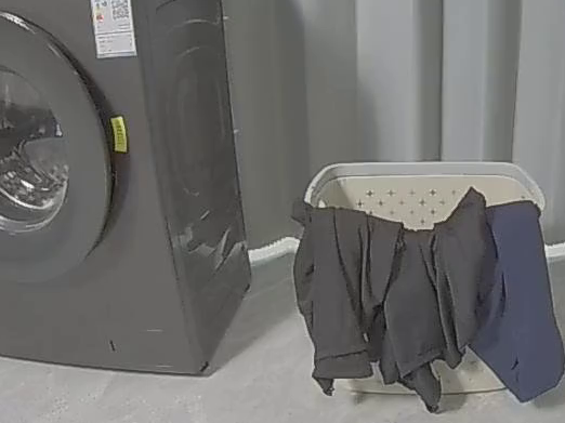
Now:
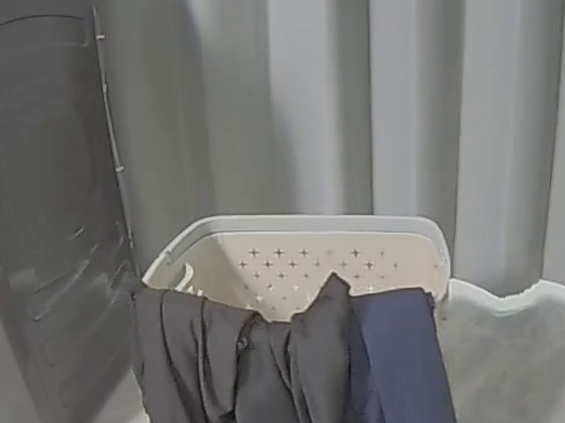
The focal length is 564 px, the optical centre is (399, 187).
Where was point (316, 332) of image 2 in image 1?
[461, 230]
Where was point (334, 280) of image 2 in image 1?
[472, 194]
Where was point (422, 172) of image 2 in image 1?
[487, 141]
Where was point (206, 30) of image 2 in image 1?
[309, 17]
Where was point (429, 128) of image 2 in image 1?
[493, 101]
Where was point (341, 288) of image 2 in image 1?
[478, 197]
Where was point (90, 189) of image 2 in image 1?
[219, 146]
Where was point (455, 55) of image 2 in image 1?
[513, 41]
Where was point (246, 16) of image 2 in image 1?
[340, 6]
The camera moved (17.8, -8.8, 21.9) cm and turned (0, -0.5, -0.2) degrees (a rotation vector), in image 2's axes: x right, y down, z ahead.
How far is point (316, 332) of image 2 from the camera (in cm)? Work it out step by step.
In image 1: (461, 230)
Lens distortion: small
With the camera's turn undone = (461, 230) rotated by (0, 0.5, 0.2) degrees = (466, 230)
Parallax in x = 466 - 316 = 150 px
Pixels from centre = 466 - 399 = 67 px
Depth = (focal length * move right - pixels from centre * move ahead) / parallax = (564 * 17.8 - 67 * 21.9) / 150 = (10039.2 - 1467.3) / 150 = 8571.9 / 150 = 57.1 cm
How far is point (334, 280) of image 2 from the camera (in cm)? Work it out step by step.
In image 1: (472, 194)
Lens distortion: small
With the camera's turn undone = (472, 194) rotated by (0, 0.5, 0.2) degrees = (477, 194)
Parallax in x = 477 - 334 = 143 px
Pixels from centre = 477 - 399 = 78 px
Depth = (focal length * move right - pixels from centre * move ahead) / parallax = (564 * 17.8 - 78 * 21.9) / 143 = (10039.2 - 1708.2) / 143 = 8331 / 143 = 58.3 cm
